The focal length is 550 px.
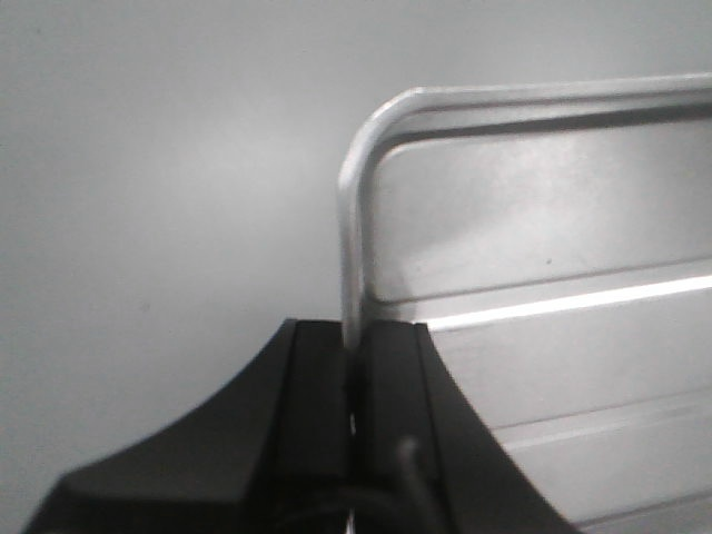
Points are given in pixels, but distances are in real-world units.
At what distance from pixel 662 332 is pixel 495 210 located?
68 millimetres

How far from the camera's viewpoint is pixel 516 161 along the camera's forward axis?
14.5 cm

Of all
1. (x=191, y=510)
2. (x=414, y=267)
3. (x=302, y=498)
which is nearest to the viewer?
(x=191, y=510)

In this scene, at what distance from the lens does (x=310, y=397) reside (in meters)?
0.092

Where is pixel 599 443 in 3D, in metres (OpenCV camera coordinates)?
(0.079, 0.062, 0.169)

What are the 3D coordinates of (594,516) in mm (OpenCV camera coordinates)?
(78, 86, 172)

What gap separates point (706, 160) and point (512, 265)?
64mm

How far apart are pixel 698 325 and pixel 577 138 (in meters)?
0.072

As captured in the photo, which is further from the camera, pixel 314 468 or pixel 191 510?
pixel 314 468

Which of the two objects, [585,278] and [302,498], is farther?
[585,278]

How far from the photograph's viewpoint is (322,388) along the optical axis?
0.311ft

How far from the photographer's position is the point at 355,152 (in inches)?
4.97

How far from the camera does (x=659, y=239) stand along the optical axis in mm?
160

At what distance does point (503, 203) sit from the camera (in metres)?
0.146

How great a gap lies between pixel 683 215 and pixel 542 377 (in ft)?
0.203

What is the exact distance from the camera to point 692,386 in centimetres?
17.2

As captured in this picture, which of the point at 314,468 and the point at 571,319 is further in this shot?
the point at 571,319

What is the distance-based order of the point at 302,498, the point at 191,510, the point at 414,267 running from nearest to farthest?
the point at 191,510 < the point at 302,498 < the point at 414,267

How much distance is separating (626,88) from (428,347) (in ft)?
0.295

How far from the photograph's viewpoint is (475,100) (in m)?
0.132

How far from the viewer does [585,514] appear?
173 mm

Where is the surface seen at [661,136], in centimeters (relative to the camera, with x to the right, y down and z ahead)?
(8.8, -2.9, 15.3)
